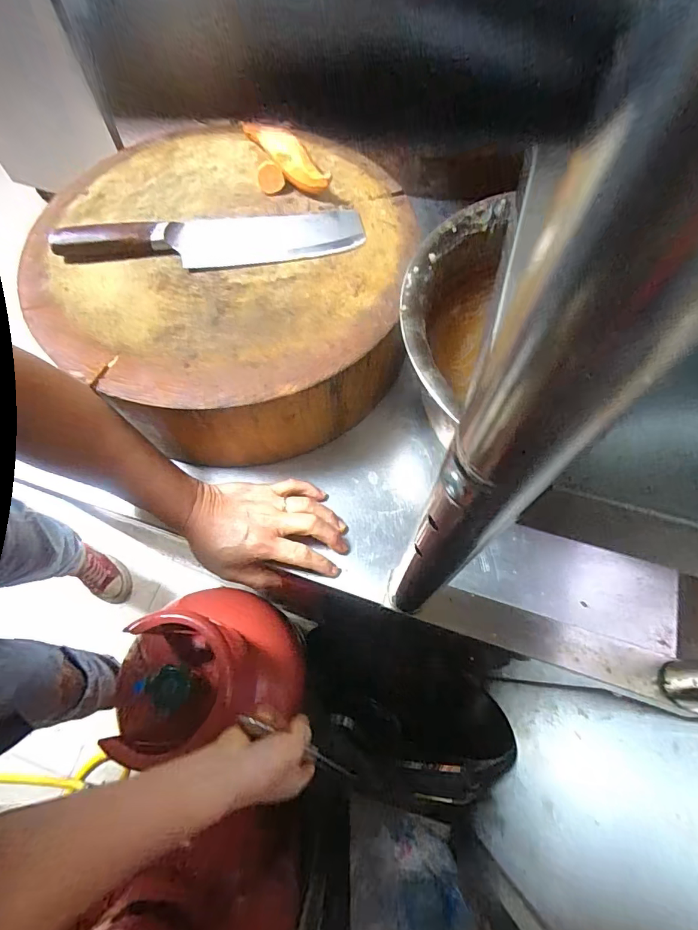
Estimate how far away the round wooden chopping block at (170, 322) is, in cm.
50.0
